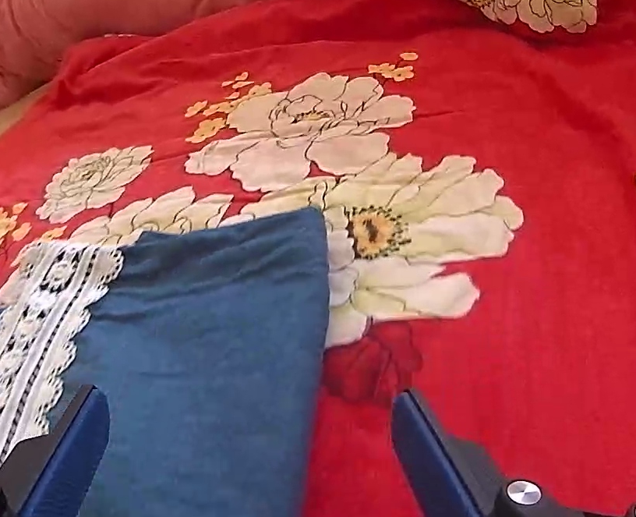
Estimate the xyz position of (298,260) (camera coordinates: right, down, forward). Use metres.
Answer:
(-0.008, 0.001, 0.207)

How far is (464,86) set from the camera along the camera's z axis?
34.3 cm

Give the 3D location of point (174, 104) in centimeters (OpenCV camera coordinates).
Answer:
(-14.5, -16.1, 46.2)

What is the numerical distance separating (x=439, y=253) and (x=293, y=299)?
77 millimetres

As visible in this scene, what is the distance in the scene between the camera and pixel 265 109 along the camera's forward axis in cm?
38.9

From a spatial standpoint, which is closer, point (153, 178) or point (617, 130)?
point (617, 130)

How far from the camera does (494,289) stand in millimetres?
199

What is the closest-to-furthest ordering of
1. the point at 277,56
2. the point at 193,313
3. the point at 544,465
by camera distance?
the point at 544,465
the point at 193,313
the point at 277,56

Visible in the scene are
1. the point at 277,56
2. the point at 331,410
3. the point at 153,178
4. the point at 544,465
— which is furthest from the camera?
the point at 277,56

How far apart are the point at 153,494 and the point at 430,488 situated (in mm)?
95

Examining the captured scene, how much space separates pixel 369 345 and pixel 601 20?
1.274 ft

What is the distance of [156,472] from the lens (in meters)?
0.143

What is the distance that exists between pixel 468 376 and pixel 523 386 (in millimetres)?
21

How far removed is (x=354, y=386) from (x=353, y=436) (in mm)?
22

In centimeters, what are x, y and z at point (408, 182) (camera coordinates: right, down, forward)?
(5.3, -4.4, 27.4)

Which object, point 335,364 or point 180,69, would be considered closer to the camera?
point 335,364

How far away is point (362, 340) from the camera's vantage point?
191mm

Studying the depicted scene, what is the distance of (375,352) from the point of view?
185 mm

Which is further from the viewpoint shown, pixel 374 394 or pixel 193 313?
pixel 193 313

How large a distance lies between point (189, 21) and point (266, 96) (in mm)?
244

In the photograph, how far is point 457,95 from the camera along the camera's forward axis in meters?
0.336

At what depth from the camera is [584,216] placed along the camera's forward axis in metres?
0.218

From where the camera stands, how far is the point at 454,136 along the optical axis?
0.299m
